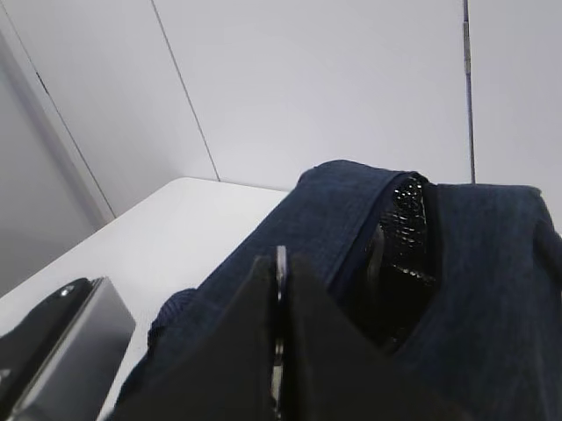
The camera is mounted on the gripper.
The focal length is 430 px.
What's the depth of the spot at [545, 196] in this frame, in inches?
16.7
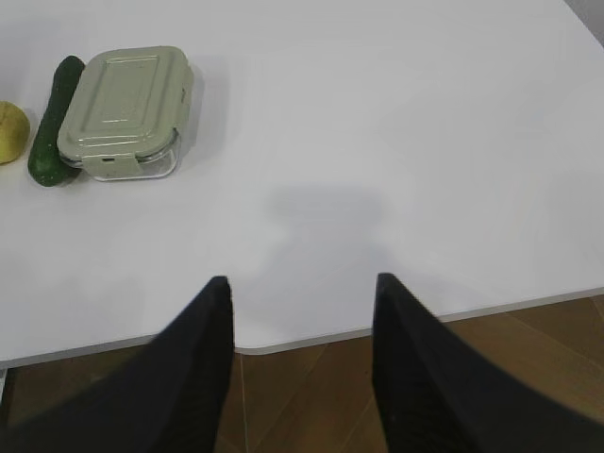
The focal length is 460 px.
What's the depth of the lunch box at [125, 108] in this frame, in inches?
16.1
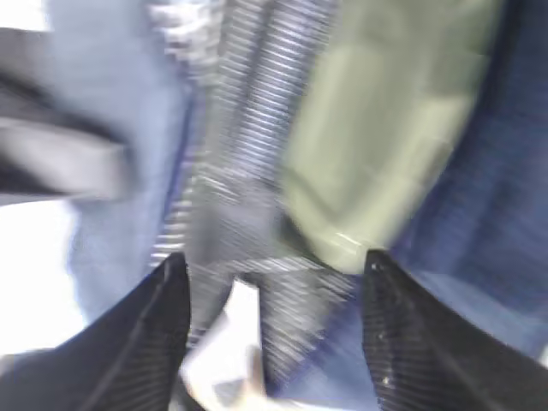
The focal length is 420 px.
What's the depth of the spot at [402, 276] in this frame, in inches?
3.9
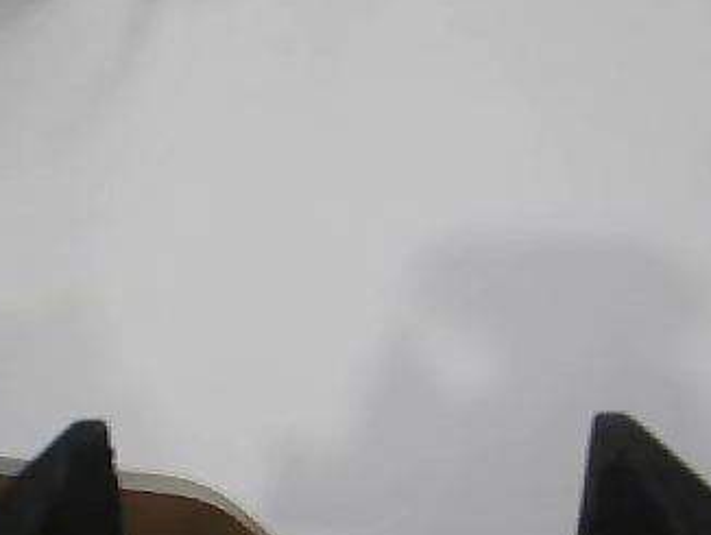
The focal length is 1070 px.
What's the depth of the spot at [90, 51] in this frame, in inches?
19.2
